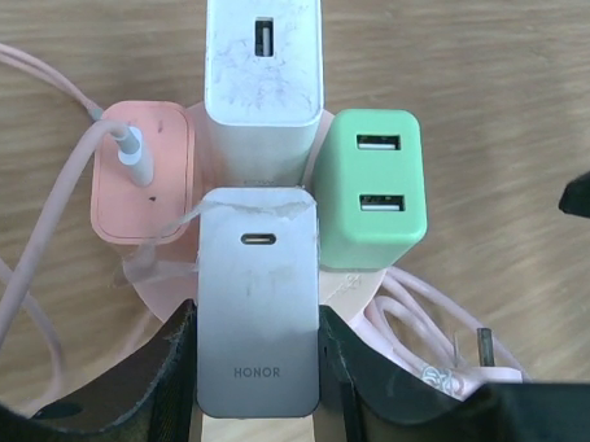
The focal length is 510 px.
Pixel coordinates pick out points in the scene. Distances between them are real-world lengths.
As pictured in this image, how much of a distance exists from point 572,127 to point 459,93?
0.420 ft

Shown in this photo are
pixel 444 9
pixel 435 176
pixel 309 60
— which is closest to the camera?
pixel 309 60

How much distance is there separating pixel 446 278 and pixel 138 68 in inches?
8.39

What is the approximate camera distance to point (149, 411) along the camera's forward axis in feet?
0.240

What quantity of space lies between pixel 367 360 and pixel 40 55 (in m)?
0.189

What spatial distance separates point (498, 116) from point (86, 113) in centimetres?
27.6

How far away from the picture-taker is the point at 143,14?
23.7 cm

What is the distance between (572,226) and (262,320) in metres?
0.354

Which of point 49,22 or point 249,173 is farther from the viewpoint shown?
point 49,22

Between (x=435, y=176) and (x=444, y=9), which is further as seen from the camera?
(x=444, y=9)

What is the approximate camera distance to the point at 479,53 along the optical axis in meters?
0.363

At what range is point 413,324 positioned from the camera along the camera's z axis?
29.2 cm

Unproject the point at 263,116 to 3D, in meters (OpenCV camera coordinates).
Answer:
(-0.008, -0.027, 0.132)

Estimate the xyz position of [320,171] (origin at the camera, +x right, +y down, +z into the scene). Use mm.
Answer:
(7, -14, 152)

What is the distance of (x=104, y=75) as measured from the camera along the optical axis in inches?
8.77

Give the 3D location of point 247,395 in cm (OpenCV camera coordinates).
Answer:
(-1.1, 4.1, 11.6)

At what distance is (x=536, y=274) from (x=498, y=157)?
0.087 m

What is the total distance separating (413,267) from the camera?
30.4 cm

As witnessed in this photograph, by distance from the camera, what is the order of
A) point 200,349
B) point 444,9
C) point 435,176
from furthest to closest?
1. point 444,9
2. point 435,176
3. point 200,349

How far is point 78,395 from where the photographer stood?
0.080 meters

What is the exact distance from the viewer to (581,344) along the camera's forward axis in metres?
0.384

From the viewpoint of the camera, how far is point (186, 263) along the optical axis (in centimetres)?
16.0

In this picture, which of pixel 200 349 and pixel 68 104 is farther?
pixel 68 104
